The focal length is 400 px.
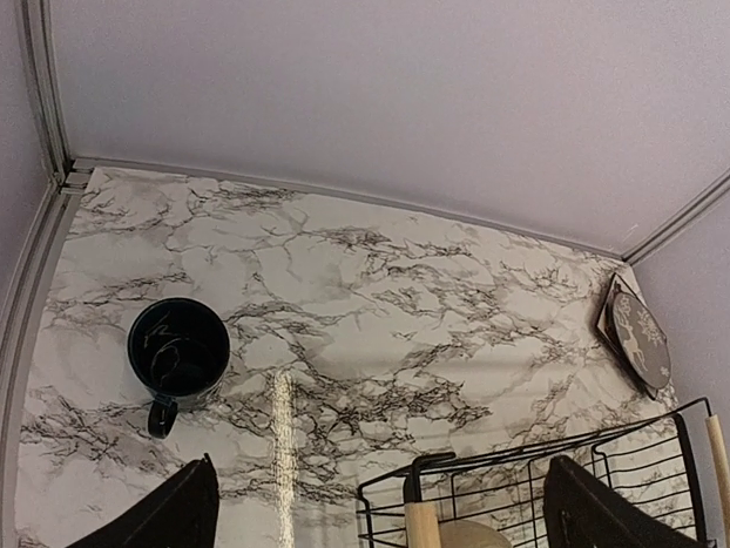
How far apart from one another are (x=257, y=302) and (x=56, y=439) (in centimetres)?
27.2

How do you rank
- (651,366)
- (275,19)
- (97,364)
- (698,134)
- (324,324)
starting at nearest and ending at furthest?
(97,364), (275,19), (324,324), (698,134), (651,366)

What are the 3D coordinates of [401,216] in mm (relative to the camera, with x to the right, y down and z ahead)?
(57, -88, 603)

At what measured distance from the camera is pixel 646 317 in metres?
0.701

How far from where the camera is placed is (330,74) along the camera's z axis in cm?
42.9

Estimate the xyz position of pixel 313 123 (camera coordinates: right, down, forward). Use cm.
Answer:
(-6.7, -19.5, 48.9)

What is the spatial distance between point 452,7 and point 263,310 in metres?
0.404

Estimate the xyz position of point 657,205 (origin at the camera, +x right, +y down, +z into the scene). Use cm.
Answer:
(63.5, -15.1, 69.1)

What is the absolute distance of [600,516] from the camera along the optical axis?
0.060m

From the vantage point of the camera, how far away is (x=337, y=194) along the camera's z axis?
0.576 m

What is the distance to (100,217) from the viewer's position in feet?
1.373

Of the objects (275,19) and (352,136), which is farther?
(352,136)

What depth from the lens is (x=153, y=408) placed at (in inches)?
10.81

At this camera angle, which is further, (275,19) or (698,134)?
(698,134)

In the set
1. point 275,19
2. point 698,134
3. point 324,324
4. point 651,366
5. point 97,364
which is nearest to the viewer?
point 97,364

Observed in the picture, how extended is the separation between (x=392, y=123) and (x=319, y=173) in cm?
13.1

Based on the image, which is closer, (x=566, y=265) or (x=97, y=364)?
(x=97, y=364)

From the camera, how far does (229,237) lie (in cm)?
47.5

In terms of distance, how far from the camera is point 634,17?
349 millimetres

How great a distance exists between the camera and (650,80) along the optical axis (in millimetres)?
430

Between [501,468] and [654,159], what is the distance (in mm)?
596

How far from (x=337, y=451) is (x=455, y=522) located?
146 mm

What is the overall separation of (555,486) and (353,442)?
345 mm
